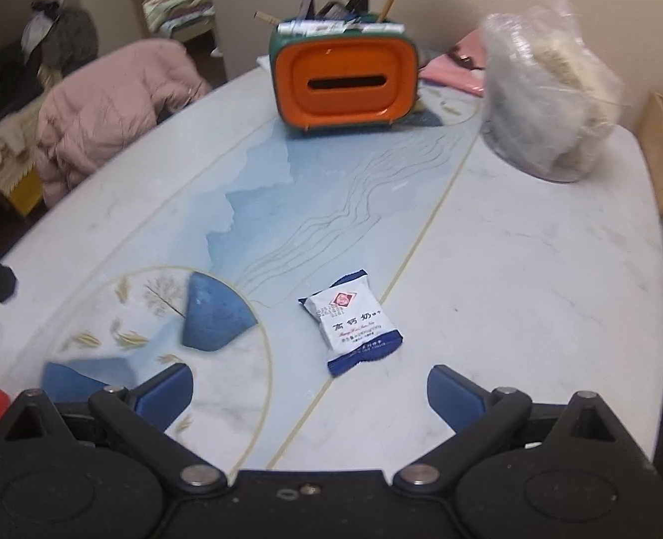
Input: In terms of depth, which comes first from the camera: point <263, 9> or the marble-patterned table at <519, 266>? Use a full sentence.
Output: Comparing how far point <263, 9> and the marble-patterned table at <519, 266> are from the camera, the nearer is the marble-patterned table at <519, 266>.
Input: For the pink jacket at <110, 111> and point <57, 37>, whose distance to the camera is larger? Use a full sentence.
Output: Between point <57, 37> and the pink jacket at <110, 111>, the one that lies farther from the camera is point <57, 37>.
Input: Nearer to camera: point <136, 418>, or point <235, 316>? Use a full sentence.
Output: Weighing point <136, 418> against point <235, 316> for camera distance, the nearer is point <136, 418>.
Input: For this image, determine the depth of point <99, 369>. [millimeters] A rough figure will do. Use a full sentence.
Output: Seen from the camera, point <99, 369> lies at a depth of 291 mm.
